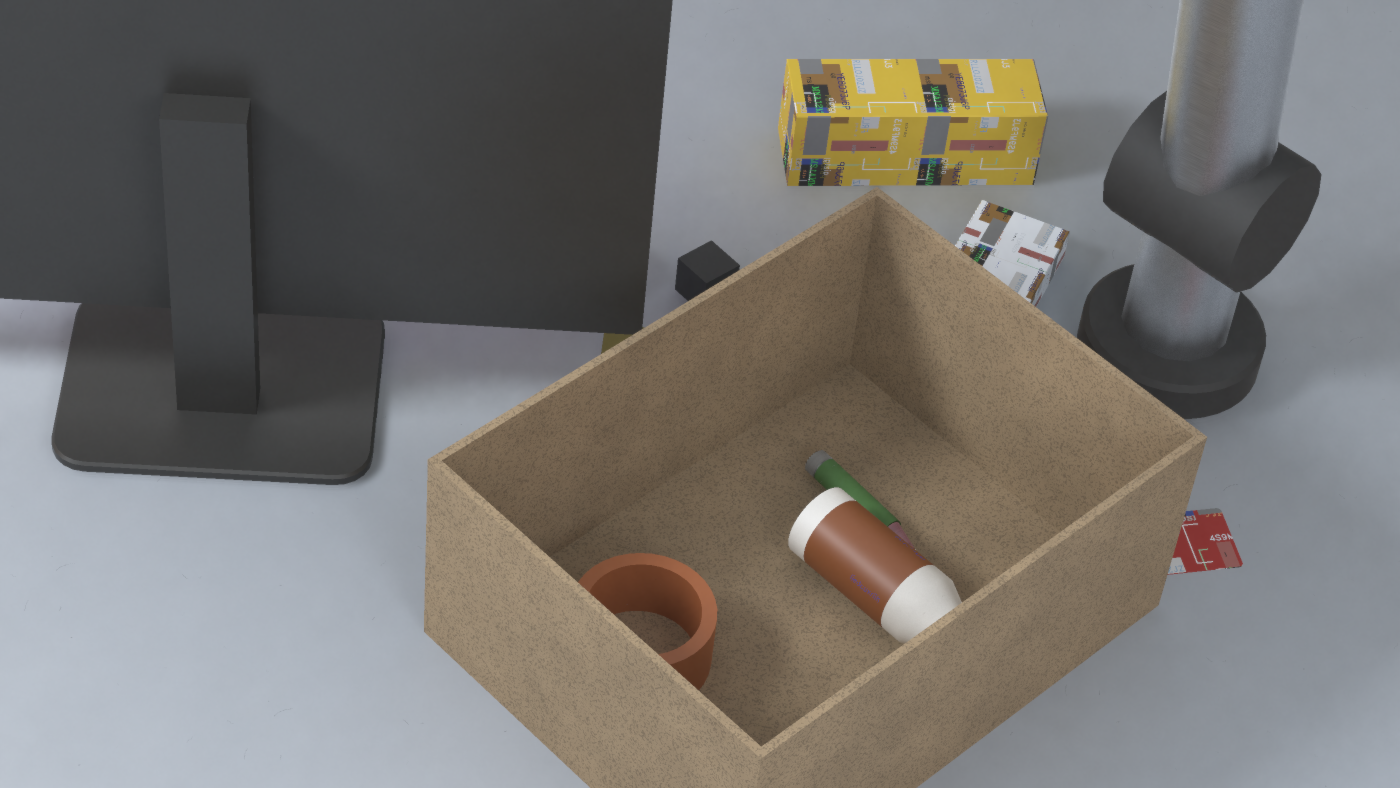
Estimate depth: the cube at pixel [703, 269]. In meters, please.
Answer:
2.29 meters.
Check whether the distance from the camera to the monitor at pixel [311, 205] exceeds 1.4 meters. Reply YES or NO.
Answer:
YES.
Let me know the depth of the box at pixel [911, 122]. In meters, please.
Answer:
2.36 meters.
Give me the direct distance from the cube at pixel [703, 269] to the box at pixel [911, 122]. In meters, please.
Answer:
0.21 meters.
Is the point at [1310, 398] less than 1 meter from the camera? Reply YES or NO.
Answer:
NO.
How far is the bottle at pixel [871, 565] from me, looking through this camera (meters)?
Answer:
2.08 meters.
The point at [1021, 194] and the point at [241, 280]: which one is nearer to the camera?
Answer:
The point at [241, 280].
